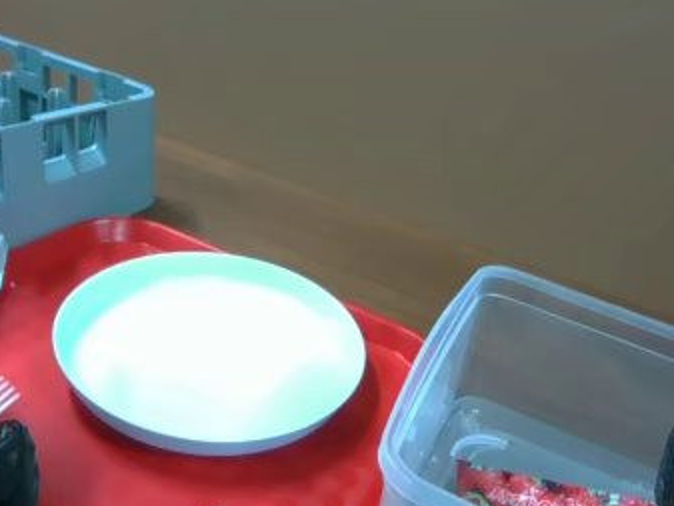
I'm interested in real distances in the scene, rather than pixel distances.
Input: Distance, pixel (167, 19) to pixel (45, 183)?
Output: Somewhere around 297 millimeters.
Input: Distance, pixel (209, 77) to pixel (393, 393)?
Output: Somewhere around 420 millimeters.
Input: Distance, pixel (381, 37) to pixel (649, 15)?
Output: Somewhere around 225 millimeters.
